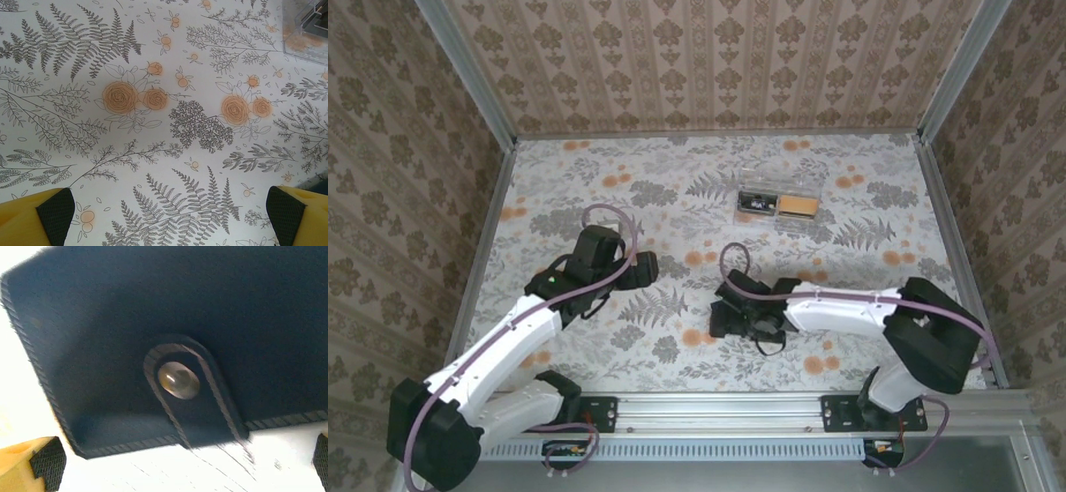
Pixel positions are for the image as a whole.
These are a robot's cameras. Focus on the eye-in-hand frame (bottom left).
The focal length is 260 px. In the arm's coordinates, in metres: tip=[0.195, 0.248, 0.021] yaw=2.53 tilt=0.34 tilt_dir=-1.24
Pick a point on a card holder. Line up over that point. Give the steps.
Card holder: at (192, 310)
Spot straight below the gripper: (190, 446)
Gap right in the picture ≈ 0.002 m
Gap up in the picture ≈ 0.051 m
Picture right, in the arm's axes = (cos(yaw), sin(yaw)) = (cos(2.53), sin(2.53)) = (-0.819, 0.574)
Picture up, in the arm's axes = (-sin(yaw), cos(yaw)) = (-0.574, -0.819)
Move = gap right · picture right + gap up · picture up = 0.002 · (-0.819, 0.574) + 0.051 · (-0.574, -0.819) = (-0.031, -0.041) m
Target = tip + move = (0.195, 0.248) + (-0.031, -0.041) = (0.164, 0.207) m
Length of the move = √((-0.031)² + (-0.041)²) = 0.051 m
Lined up to begin with (within 0.02 m)? 0.051 ≥ 0.02, so no
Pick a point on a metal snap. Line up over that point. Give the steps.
Metal snap: at (177, 379)
Spot straight below the gripper: (190, 446)
Gap right in the picture ≈ -0.002 m
Gap up in the picture ≈ 0.029 m
Picture right, in the arm's axes = (cos(yaw), sin(yaw)) = (cos(2.53), sin(2.53)) = (-0.819, 0.574)
Picture up, in the arm's axes = (-sin(yaw), cos(yaw)) = (-0.574, -0.819)
Move = gap right · picture right + gap up · picture up = -0.002 · (-0.819, 0.574) + 0.029 · (-0.574, -0.819) = (-0.015, -0.025) m
Target = tip + move = (0.195, 0.248) + (-0.015, -0.025) = (0.180, 0.223) m
Length of the move = √((-0.015)² + (-0.025)²) = 0.029 m
Lined up to begin with (within 0.02 m)? 0.029 ≥ 0.02, so no
